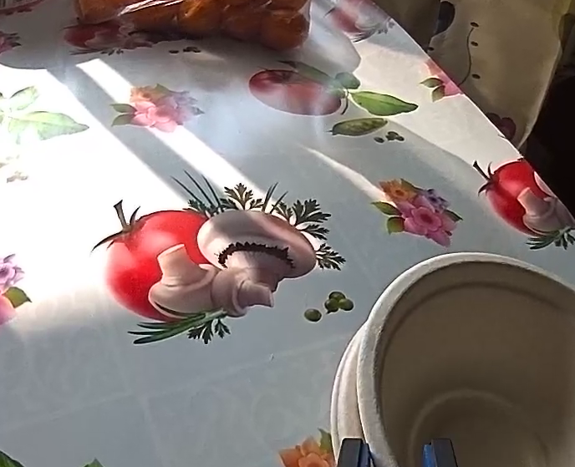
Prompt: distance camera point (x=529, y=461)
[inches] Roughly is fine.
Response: About 7 inches.

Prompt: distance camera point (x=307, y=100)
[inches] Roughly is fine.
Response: About 14 inches.

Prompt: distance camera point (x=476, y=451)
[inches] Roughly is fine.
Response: About 7 inches.

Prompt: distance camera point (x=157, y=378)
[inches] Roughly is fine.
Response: About 7 inches.

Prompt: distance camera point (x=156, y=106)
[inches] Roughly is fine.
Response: About 12 inches.

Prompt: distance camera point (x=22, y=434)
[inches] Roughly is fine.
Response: About 6 inches.

